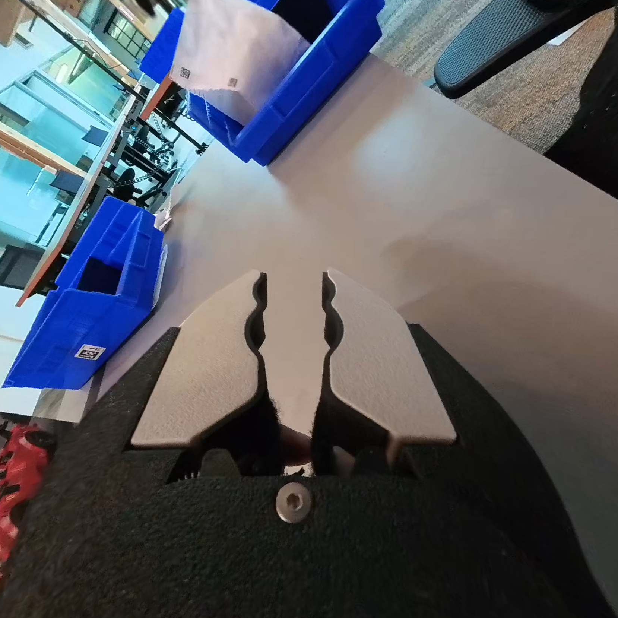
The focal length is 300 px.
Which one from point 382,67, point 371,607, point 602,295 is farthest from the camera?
point 382,67

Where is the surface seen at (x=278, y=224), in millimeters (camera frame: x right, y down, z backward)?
(-33, -87, -301)

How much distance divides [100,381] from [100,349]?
0.060m

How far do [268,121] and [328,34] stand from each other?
96mm

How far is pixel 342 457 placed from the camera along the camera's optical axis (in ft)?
0.540

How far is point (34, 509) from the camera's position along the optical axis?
53 mm

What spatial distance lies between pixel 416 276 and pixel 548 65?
129.8 cm

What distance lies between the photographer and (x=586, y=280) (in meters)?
0.127

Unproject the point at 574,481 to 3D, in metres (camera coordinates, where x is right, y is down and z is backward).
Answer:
(0.089, 0.058, -0.110)

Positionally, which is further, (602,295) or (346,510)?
(602,295)

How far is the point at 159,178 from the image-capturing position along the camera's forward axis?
12.477ft

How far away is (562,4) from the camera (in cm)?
22.4

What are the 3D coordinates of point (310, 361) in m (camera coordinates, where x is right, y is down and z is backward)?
(0.000, 0.034, -0.205)

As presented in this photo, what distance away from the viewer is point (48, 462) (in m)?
0.355

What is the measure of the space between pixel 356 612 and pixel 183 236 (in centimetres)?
51.4

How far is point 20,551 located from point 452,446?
0.256 feet

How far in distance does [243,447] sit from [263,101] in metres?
0.390

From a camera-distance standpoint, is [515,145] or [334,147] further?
[334,147]

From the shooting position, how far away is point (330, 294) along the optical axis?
0.114 metres

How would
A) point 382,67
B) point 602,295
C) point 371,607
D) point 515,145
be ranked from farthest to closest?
point 382,67, point 515,145, point 602,295, point 371,607

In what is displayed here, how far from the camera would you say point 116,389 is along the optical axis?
7.3cm

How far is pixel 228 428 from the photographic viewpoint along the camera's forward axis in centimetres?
6.7

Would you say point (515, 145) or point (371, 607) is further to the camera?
point (515, 145)
